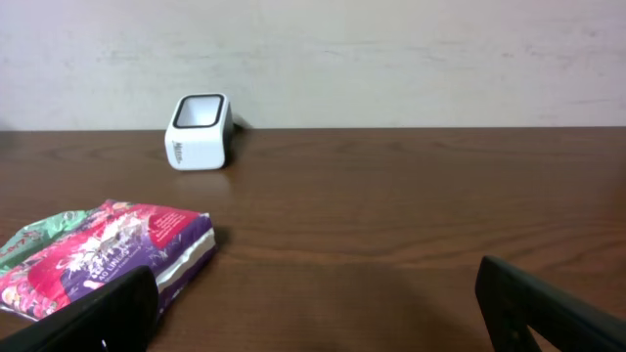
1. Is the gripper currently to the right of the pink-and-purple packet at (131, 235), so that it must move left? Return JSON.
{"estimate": true}
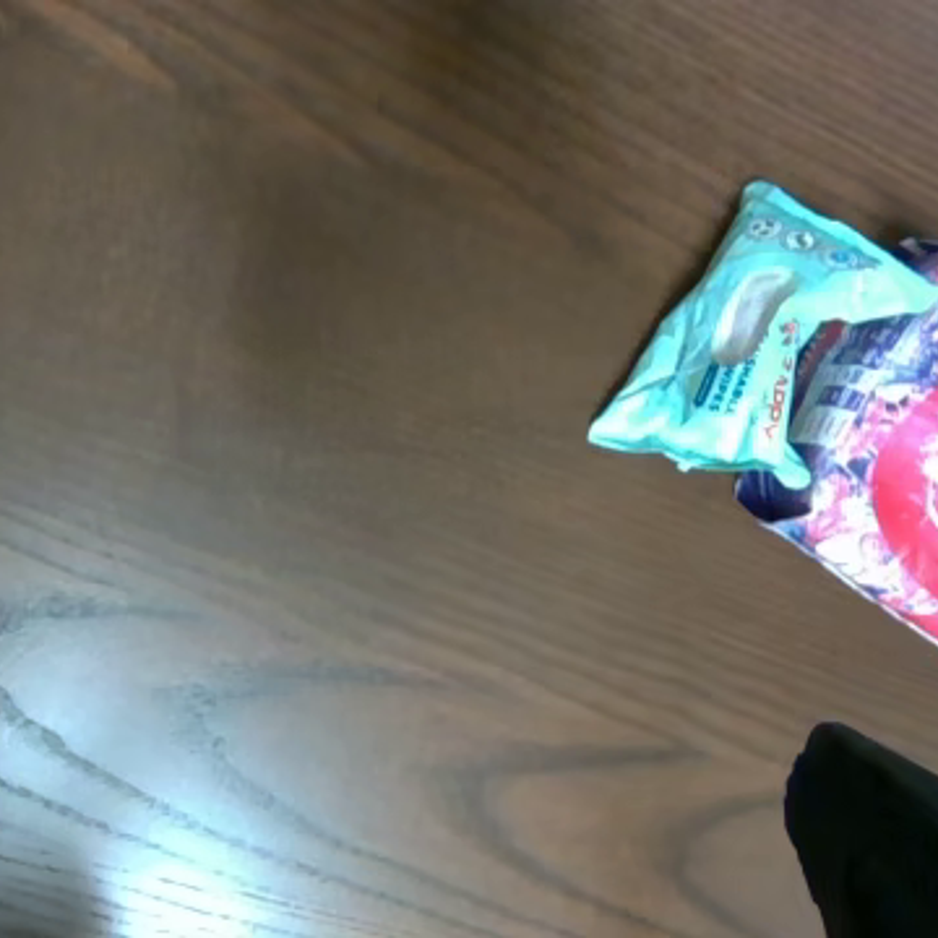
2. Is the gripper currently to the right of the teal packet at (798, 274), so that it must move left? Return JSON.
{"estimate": false}
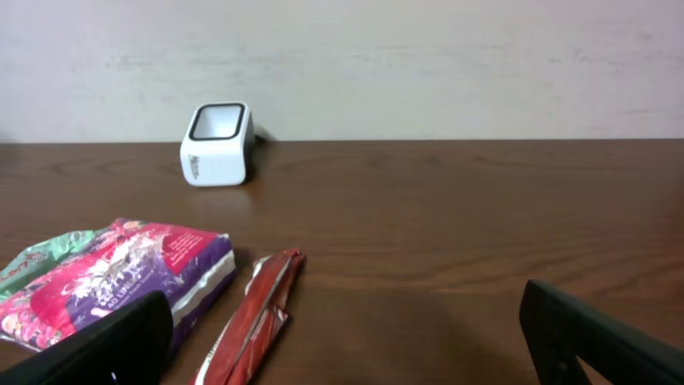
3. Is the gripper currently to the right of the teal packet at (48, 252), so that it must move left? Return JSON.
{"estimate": true}
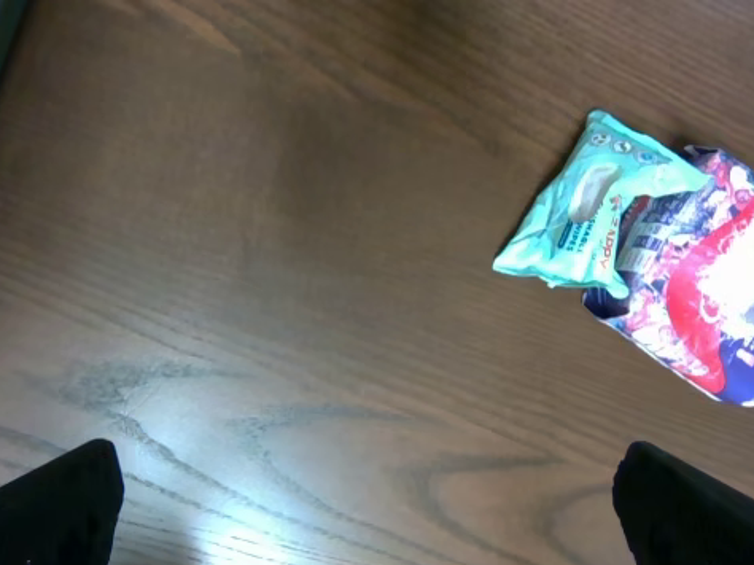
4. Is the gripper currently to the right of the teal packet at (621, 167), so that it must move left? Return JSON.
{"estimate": false}
